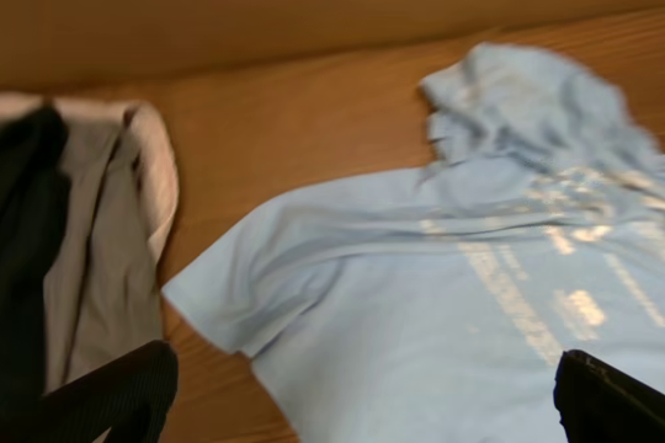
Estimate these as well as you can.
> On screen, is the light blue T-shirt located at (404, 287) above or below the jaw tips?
Above
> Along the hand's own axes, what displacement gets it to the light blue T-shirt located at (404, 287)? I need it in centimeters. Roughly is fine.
Right 4 centimetres; down 17 centimetres; forward 28 centimetres
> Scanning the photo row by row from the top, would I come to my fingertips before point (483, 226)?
No
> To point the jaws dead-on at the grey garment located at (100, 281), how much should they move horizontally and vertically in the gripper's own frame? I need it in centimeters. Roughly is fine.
Left 21 centimetres; down 11 centimetres
